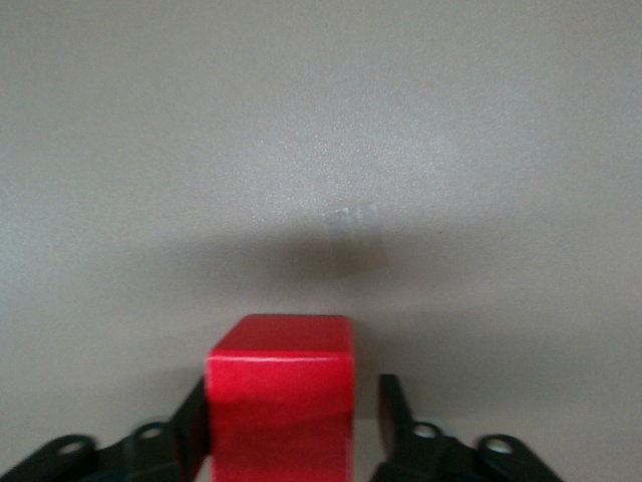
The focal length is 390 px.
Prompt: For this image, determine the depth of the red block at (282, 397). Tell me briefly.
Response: Measured from the camera, the red block at (282, 397) is 131 mm away.

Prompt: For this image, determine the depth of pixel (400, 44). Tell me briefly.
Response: Measured from the camera, pixel (400, 44) is 163 mm away.

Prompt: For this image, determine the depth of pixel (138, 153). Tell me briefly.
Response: Measured from the camera, pixel (138, 153) is 171 mm away.

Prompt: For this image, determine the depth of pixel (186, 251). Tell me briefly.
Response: Measured from the camera, pixel (186, 251) is 173 mm away.

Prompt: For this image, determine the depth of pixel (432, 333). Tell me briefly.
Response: Measured from the camera, pixel (432, 333) is 172 mm away.

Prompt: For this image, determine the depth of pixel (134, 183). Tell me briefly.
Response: Measured from the camera, pixel (134, 183) is 172 mm away.

